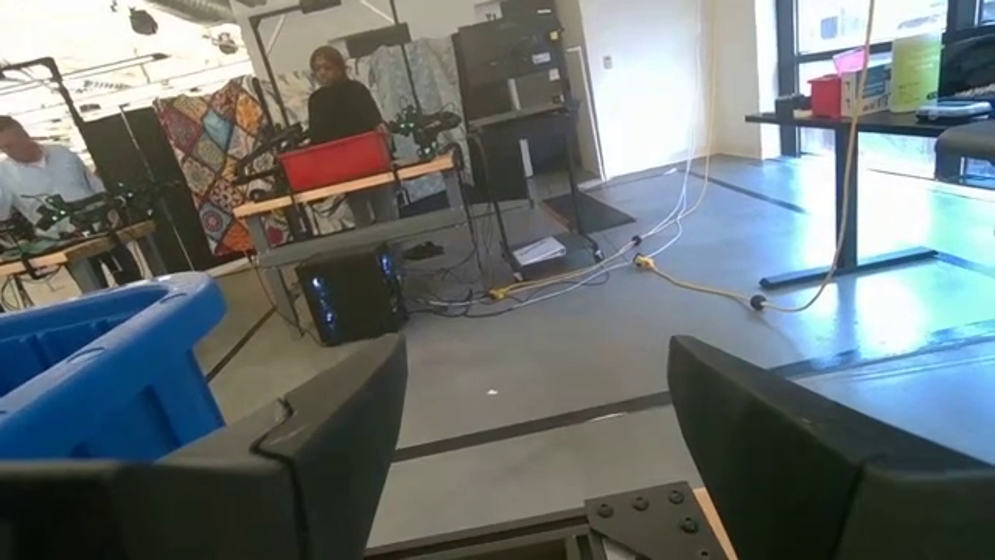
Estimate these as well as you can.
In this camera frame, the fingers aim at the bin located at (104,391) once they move down.
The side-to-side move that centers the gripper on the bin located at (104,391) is 5 in left.
